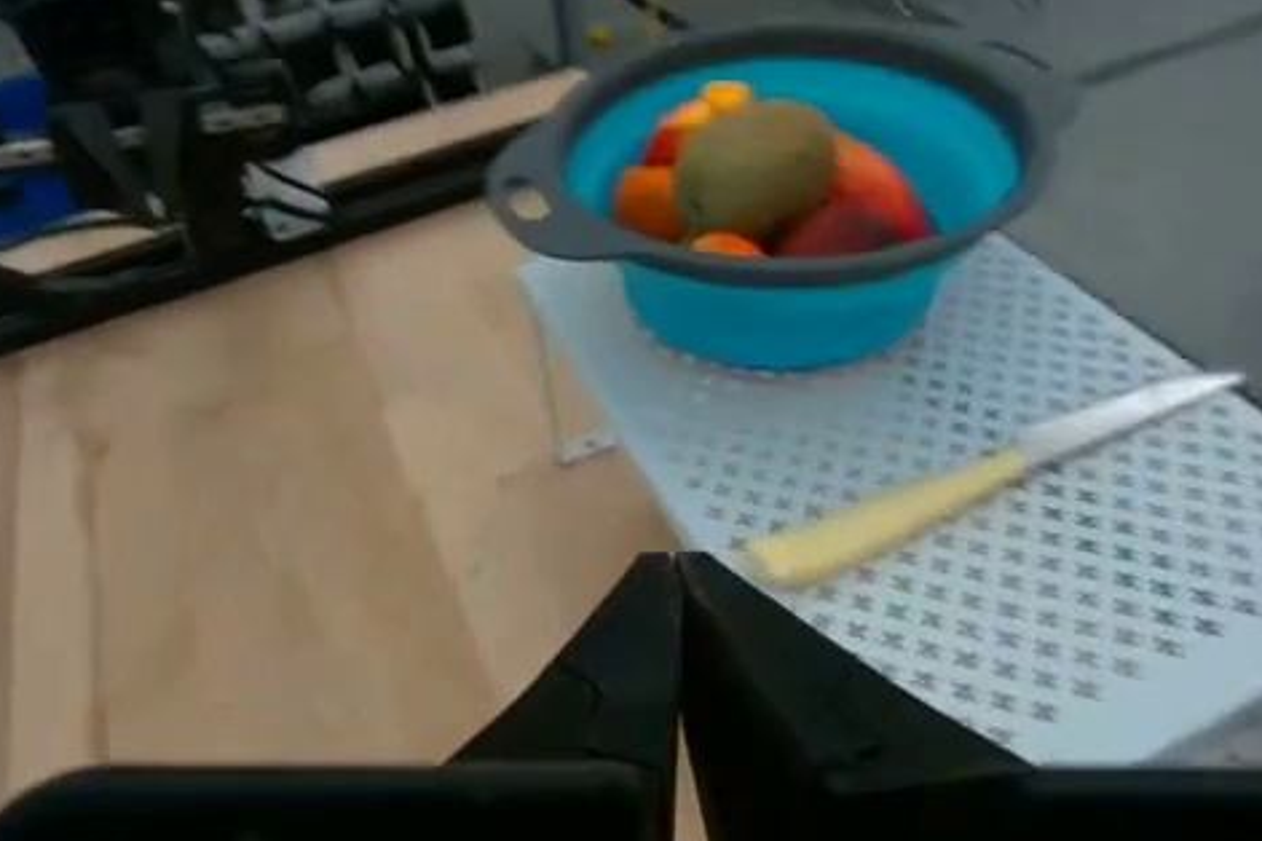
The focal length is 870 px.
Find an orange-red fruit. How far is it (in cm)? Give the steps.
Location: (839, 231)
Endpoints: (794, 228), (888, 228)
Apparent size = 888 - 794 = 94 px
Physical size ~ 3.5 cm
Depth = focal length * physical size / apparent size = 870 * 3.5 / 94 = 32.4 cm
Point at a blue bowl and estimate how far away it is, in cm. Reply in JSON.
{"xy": [923, 97], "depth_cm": 38.4}
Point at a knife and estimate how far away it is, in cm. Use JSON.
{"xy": [829, 545], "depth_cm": 29.2}
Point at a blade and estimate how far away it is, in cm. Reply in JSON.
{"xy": [1073, 432], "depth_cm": 32.8}
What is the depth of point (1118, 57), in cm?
268.5
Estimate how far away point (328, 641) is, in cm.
46.0
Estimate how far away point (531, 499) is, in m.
0.515
